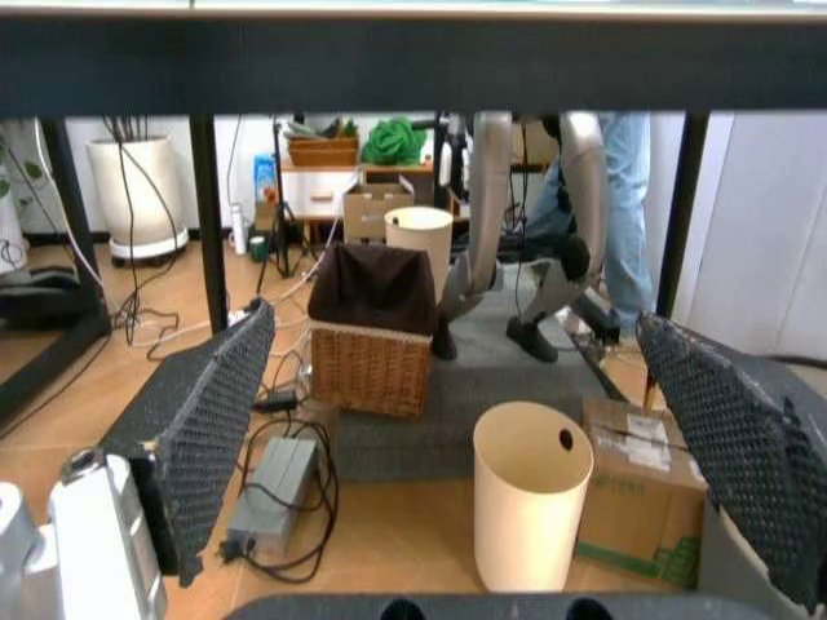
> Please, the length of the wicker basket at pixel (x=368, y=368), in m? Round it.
It's about 0.30 m long.
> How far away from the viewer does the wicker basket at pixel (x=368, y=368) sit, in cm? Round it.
Its depth is about 107 cm.
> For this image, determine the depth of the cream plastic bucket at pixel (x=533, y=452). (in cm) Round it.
It's 92 cm away.
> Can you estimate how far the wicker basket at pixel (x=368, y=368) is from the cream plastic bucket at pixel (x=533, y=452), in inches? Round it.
My estimate is 17 in.
